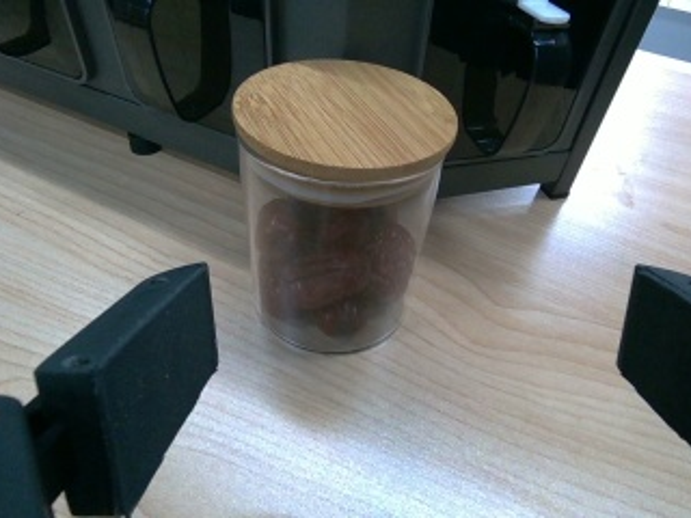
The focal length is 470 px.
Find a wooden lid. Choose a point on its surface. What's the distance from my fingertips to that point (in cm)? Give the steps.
Where the fingertips would meet: pixel (412, 287), depth ≈ 11.2 cm
Wooden lid: pixel (342, 121), depth ≈ 11.9 cm
Ahead = object depth - fingertip depth = 11.9 - 11.2 = 0.7 cm
Right of the fingertips ≈ -1.7 cm
Down from the fingertips ≈ -4.1 cm
Distance = √(ahead² + right² + down²) = √(0.7² + (-1.7)² + (-4.1)²) = 4.5 cm
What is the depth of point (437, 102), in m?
0.13
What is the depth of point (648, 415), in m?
0.15
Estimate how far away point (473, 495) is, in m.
0.13
